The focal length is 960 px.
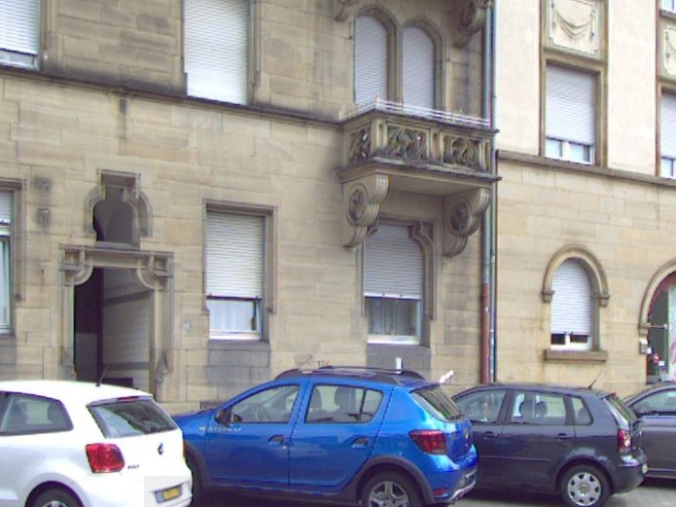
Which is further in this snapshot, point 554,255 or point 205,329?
point 554,255

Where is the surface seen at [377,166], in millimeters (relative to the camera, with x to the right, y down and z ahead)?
(646, -1356, 16291)

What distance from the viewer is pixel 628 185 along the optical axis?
2121 cm

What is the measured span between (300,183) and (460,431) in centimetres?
730

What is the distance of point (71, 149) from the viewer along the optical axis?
14.4 metres

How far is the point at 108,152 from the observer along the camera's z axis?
14.8 meters

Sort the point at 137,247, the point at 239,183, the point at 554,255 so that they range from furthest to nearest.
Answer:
1. the point at 554,255
2. the point at 239,183
3. the point at 137,247

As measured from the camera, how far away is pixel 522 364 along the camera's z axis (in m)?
19.1

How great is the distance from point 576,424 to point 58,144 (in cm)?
835

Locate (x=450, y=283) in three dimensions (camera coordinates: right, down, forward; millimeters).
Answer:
(2130, 571, 18290)

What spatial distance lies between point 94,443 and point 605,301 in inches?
577

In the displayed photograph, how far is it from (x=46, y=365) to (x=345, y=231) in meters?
5.62

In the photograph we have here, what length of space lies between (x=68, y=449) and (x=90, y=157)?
726cm

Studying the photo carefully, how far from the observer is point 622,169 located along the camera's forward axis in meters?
21.0

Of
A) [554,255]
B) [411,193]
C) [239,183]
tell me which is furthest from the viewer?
[554,255]

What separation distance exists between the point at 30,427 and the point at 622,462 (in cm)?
693

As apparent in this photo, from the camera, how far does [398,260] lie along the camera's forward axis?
1789 cm

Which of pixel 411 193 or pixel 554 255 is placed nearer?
pixel 411 193

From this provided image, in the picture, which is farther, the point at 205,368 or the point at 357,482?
the point at 205,368

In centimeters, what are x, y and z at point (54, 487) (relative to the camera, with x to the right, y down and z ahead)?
(-245, 193, 803)

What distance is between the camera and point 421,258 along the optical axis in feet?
59.4

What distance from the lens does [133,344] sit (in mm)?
15702

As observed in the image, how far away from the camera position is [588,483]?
37.4 feet
